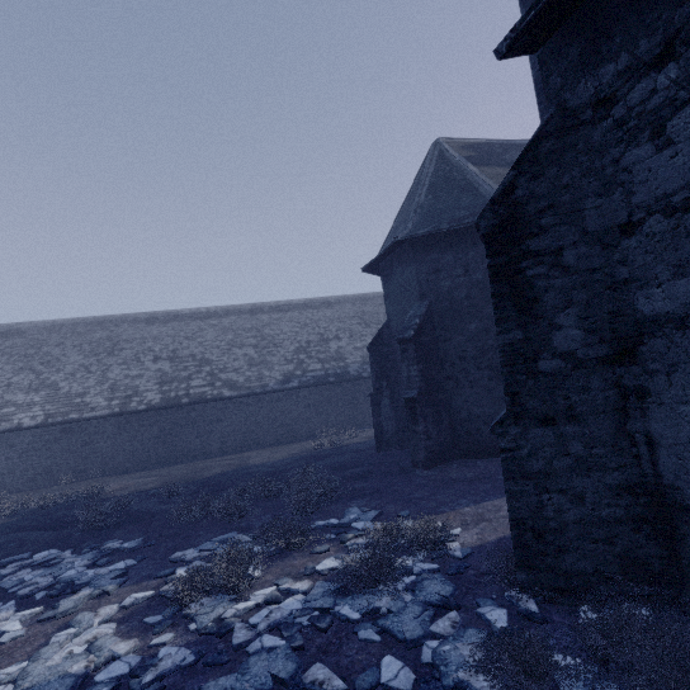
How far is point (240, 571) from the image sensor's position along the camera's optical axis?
261 inches

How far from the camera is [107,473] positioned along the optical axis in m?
19.7

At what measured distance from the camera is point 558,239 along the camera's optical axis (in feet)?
16.9

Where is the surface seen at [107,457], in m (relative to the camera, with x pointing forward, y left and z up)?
(19.72, 11.58, -5.43)

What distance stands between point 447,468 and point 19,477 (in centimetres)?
1930

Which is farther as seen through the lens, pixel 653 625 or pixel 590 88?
pixel 590 88

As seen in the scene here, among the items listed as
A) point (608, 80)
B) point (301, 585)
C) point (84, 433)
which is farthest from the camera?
point (84, 433)

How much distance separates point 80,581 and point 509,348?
28.1ft

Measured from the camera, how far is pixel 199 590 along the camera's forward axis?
641 centimetres

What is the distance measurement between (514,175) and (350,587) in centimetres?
634

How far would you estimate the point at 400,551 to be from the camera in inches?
271

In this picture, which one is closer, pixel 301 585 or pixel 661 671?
pixel 661 671

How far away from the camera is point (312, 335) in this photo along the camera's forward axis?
26.6 metres

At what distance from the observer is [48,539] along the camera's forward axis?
10660 millimetres

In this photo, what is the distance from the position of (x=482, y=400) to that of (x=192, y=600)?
9.47 meters

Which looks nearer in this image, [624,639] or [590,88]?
[624,639]

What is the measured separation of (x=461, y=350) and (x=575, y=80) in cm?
863

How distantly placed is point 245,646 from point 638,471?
205 inches

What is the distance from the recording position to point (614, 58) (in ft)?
15.1

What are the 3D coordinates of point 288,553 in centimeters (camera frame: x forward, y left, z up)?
(774, 107, -392)

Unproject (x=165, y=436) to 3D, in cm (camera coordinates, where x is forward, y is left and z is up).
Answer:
(2057, 910, -462)

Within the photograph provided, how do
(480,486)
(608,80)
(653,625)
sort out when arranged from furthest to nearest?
(480,486), (608,80), (653,625)

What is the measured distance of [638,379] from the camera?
481cm
